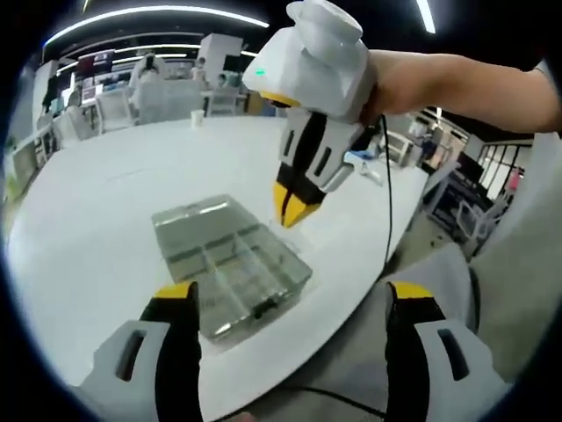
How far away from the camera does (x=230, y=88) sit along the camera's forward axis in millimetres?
2373

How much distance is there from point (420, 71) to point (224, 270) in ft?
0.962

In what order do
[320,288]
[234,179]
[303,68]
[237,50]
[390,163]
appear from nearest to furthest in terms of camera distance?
1. [303,68]
2. [320,288]
3. [234,179]
4. [390,163]
5. [237,50]

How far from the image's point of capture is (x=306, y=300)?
0.250m

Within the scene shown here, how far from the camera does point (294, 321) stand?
0.218 metres

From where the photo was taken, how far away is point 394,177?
0.862m

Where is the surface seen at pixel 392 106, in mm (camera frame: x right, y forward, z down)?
(85, 120, -81)

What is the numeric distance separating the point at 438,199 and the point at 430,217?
0.339 m

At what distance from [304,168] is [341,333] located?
243mm

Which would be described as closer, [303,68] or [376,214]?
[303,68]

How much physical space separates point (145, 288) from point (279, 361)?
8.14 inches

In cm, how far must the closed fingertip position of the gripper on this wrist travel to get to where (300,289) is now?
14.2

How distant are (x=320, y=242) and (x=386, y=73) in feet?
1.013

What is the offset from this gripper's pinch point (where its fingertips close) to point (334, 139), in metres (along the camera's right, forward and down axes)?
(0.037, 0.010, -0.101)

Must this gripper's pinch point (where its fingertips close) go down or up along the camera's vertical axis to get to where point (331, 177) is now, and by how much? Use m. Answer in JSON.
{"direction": "up", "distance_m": 0.073}

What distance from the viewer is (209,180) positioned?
44.2 cm

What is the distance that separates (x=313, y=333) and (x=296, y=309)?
0.044 meters

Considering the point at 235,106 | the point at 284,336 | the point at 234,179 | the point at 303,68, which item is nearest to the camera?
the point at 303,68

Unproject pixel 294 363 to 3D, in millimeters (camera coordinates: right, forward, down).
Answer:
(7, 168, 193)

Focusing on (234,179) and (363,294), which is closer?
(363,294)

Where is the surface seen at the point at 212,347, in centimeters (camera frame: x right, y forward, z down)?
(-9.1, 16.1, 17.0)

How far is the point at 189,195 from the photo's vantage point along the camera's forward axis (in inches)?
14.78

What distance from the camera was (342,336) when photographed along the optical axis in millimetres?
221

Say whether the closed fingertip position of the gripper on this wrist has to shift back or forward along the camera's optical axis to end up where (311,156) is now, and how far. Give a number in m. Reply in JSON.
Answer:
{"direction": "forward", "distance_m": 0.043}

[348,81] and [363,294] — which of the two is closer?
[348,81]

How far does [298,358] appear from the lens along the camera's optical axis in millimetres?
174

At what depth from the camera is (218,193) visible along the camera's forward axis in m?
0.407
